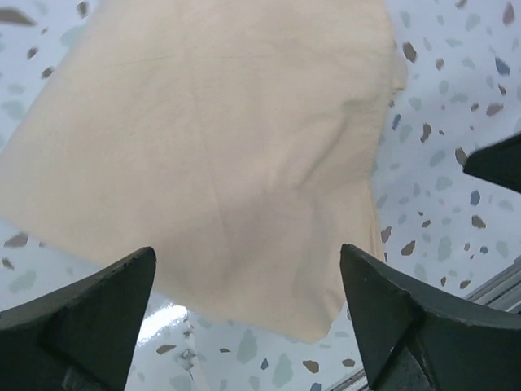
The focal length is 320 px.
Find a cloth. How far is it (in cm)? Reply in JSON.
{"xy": [221, 138], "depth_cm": 23.8}
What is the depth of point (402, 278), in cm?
10.0
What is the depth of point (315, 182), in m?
0.263
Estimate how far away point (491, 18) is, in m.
0.321
